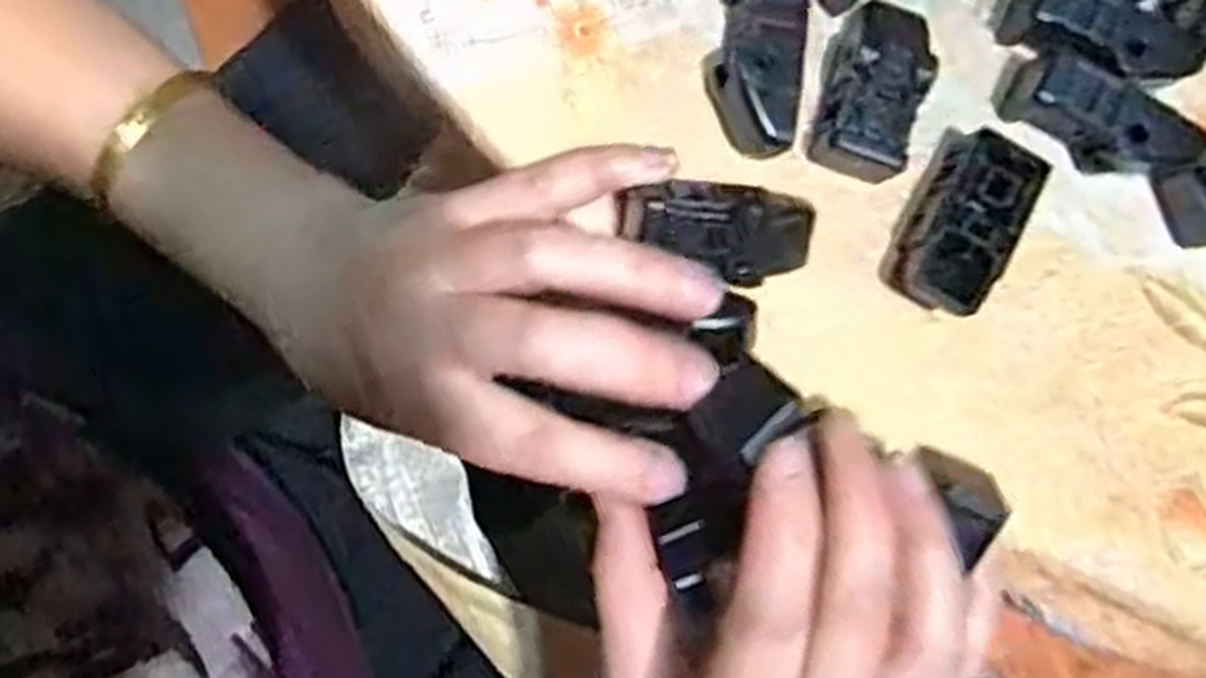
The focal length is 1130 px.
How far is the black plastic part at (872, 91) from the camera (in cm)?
31.0
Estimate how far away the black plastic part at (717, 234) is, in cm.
29.0
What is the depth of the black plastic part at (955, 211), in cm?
30.4
